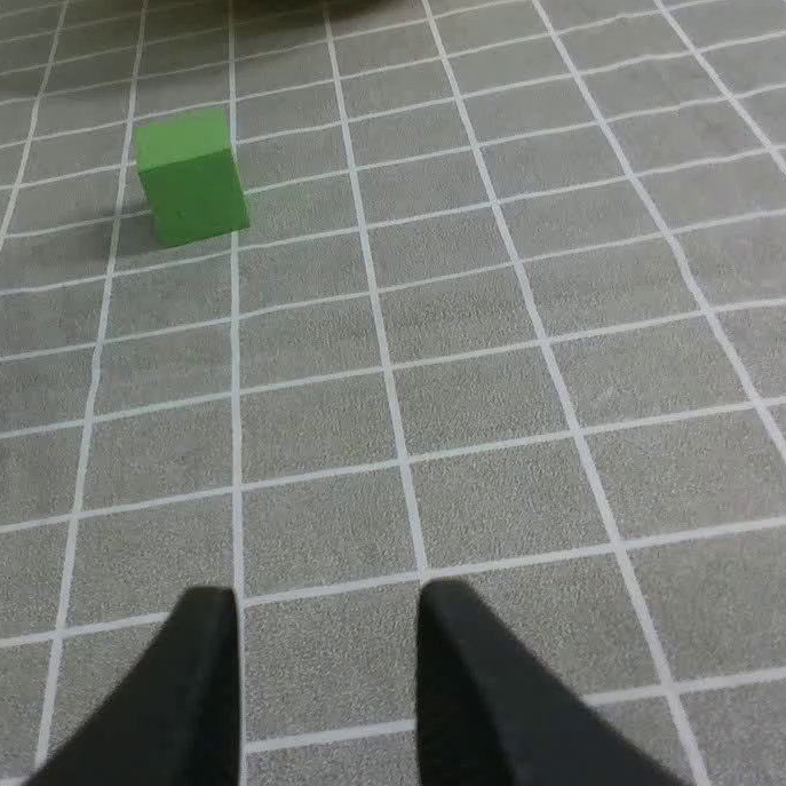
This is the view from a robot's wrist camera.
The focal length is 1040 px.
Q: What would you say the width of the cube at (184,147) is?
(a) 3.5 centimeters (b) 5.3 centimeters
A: a
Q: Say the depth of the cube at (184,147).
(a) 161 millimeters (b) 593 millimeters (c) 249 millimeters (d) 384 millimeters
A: d
